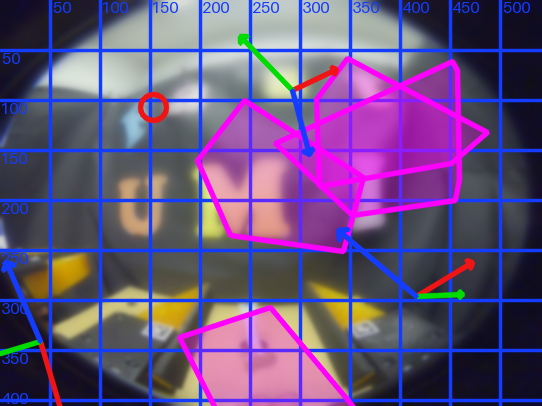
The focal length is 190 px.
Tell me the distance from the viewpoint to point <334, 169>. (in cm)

62.0

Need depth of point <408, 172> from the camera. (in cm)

60.2

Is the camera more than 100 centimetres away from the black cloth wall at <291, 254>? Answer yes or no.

no

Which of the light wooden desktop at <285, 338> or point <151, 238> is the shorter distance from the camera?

light wooden desktop at <285, 338>

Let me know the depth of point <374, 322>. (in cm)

6.5

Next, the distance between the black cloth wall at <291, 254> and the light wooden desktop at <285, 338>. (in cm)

33.8

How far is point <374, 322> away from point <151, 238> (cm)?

81.7

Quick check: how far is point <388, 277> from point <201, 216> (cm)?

80.2

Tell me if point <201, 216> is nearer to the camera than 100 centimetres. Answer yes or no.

yes

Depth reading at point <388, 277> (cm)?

57.8

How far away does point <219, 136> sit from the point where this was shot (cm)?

65.5

